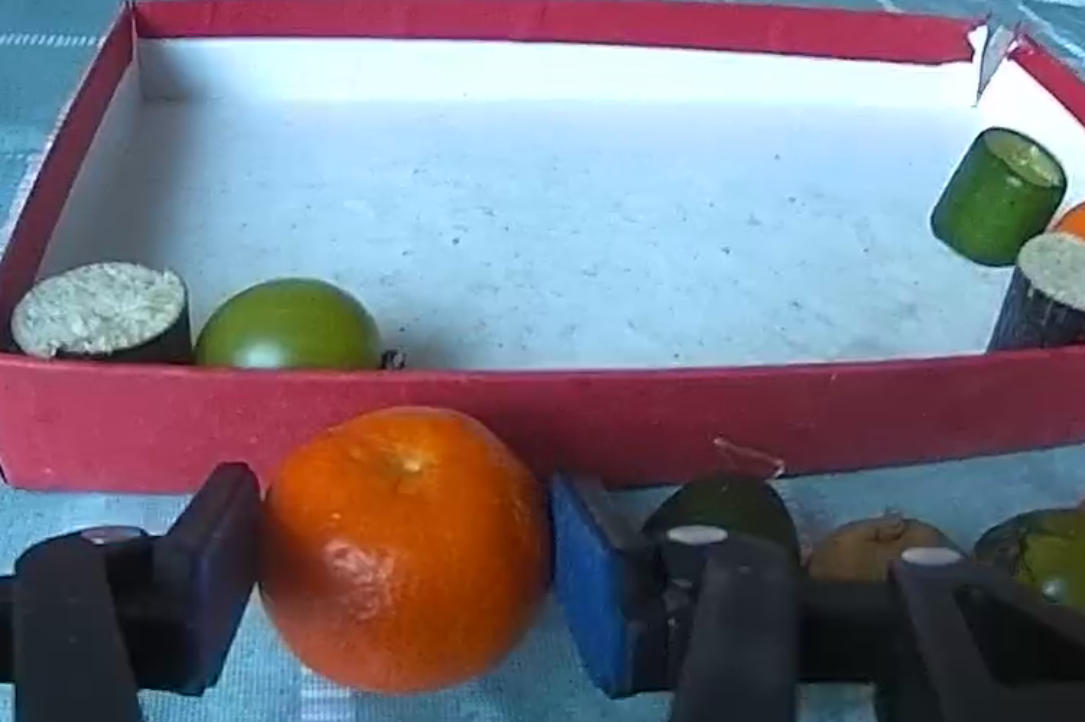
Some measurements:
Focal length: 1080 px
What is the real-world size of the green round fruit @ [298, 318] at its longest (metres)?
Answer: 0.031 metres.
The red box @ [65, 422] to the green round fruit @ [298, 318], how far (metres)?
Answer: 0.046 metres.
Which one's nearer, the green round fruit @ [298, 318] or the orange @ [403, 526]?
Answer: The orange.
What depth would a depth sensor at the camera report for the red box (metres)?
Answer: 0.184 metres.
